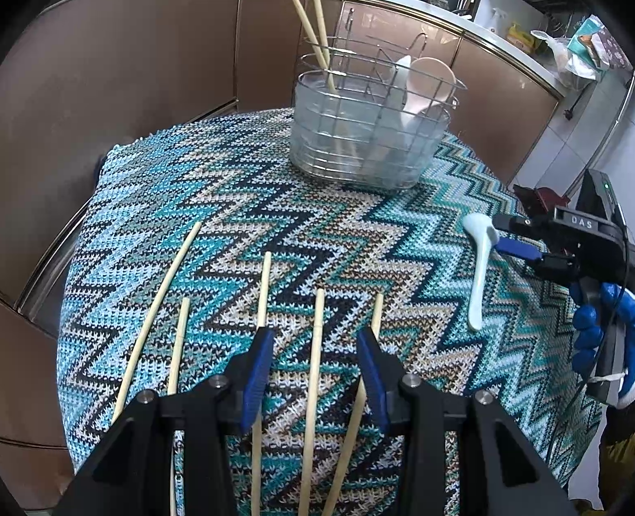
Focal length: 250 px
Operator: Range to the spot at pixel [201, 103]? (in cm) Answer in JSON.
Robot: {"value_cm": 36.8}
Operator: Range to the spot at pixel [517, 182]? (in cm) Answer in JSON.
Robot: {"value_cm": 78.9}
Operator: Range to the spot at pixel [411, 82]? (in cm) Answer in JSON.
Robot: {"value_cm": 18.7}
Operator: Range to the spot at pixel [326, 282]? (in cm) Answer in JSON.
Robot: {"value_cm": 18.0}
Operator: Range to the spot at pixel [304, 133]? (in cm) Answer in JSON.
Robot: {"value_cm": 20.7}
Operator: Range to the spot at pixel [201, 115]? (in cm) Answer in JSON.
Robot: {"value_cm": 38.7}
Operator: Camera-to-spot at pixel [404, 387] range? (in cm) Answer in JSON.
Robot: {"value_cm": 7.1}
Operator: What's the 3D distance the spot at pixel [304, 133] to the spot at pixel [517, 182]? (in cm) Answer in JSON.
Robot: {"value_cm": 107.2}
